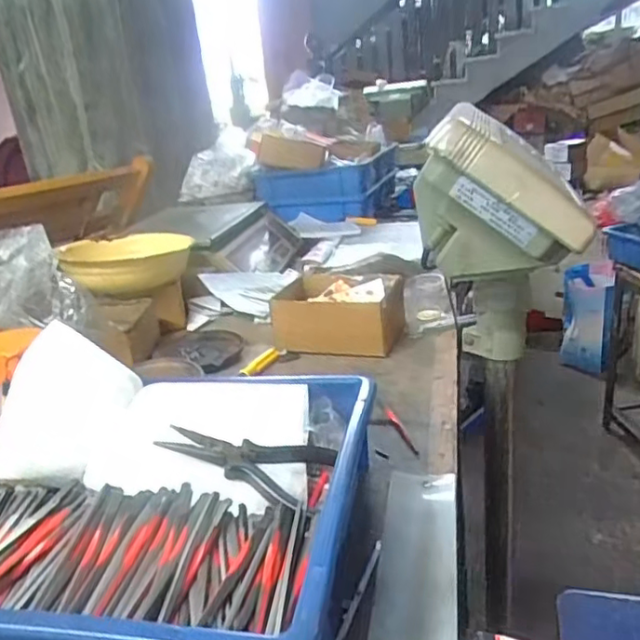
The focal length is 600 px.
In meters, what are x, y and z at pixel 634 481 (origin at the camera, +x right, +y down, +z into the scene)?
(0.731, 0.375, 1.397)

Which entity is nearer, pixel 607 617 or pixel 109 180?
pixel 607 617

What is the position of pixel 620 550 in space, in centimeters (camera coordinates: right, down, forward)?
(61.5, 47.2, 123.4)

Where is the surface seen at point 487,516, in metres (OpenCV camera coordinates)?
(0.370, 0.433, 1.325)

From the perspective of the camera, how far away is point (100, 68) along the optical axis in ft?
4.043

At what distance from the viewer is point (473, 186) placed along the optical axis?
1.604ft

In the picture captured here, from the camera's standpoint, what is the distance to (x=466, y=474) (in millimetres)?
1382

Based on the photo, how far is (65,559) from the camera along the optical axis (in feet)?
1.225

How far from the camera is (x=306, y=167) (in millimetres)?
1366

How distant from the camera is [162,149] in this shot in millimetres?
1337

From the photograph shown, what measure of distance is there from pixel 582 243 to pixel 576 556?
3.223 ft

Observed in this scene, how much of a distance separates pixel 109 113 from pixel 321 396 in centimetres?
100.5

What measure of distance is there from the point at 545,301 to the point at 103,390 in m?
1.840

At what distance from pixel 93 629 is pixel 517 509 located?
3.956 feet

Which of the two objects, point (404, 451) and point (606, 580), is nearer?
point (404, 451)

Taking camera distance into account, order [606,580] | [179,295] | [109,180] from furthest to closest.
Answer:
1. [606,580]
2. [109,180]
3. [179,295]

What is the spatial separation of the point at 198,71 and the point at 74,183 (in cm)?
43.0

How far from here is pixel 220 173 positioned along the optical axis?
1.375 metres

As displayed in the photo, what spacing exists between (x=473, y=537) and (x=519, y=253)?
93.5 centimetres

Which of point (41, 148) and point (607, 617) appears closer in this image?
point (607, 617)

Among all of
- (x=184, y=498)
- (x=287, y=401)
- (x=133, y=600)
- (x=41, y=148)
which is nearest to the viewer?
(x=133, y=600)

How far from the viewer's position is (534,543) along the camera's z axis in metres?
1.262

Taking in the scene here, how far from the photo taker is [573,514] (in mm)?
1324
